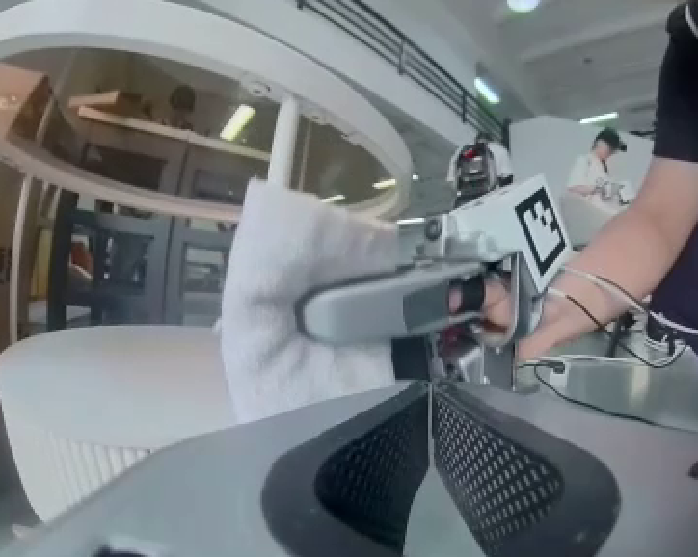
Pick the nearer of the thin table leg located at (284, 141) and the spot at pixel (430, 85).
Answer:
the thin table leg located at (284, 141)
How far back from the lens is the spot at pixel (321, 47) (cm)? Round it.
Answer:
about 248 centimetres
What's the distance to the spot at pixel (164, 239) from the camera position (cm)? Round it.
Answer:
about 100 centimetres
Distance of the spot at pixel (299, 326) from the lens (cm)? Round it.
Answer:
about 15 centimetres
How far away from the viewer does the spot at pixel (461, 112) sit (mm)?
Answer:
about 4255 millimetres
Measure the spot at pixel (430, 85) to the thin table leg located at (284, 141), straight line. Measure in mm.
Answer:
about 4763 millimetres
